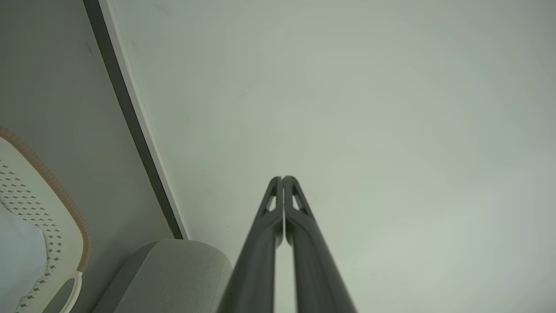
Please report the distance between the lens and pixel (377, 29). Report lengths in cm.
It's roughly 50.4 cm from the lens.
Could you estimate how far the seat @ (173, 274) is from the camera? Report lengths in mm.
The depth is 573 mm.
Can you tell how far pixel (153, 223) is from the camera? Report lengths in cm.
The camera is 81.6 cm from pixel (153, 223).
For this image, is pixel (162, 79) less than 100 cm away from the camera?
yes
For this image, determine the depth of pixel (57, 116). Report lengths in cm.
It's roughly 45.0 cm from the lens.
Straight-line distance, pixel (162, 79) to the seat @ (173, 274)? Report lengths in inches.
~21.4 in
